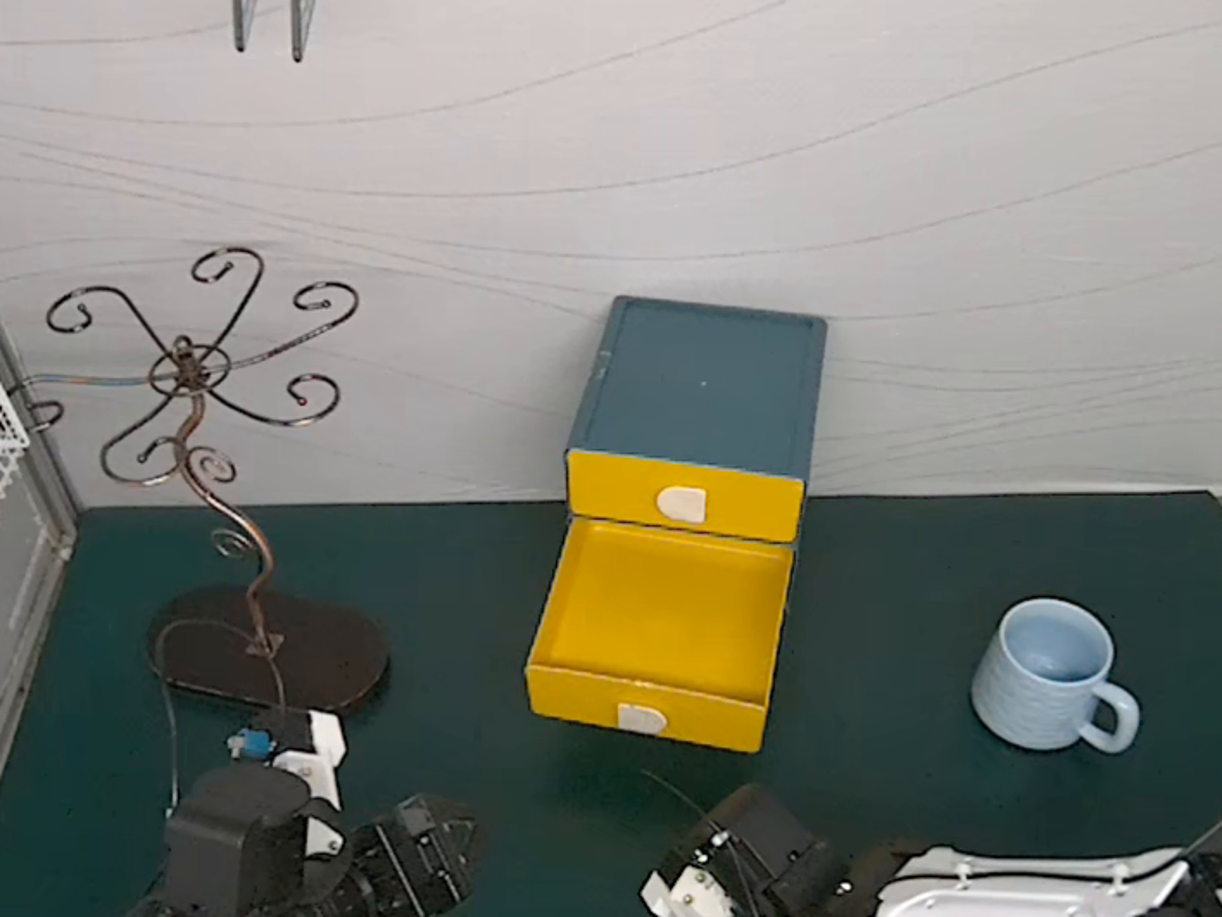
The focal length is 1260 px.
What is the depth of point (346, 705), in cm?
106.4
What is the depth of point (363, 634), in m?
1.121
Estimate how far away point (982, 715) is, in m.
1.074
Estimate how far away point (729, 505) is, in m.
0.976
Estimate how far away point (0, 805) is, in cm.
101.9
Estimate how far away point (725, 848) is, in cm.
75.9
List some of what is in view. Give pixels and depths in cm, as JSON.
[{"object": "teal drawer cabinet", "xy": [686, 382], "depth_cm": 102.7}, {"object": "brown metal jewelry stand", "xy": [270, 648], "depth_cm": 111.2}]
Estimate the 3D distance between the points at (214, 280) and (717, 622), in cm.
46.9
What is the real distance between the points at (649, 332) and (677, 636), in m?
0.259
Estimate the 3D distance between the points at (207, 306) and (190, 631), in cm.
31.9
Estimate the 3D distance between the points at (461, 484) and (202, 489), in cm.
32.6
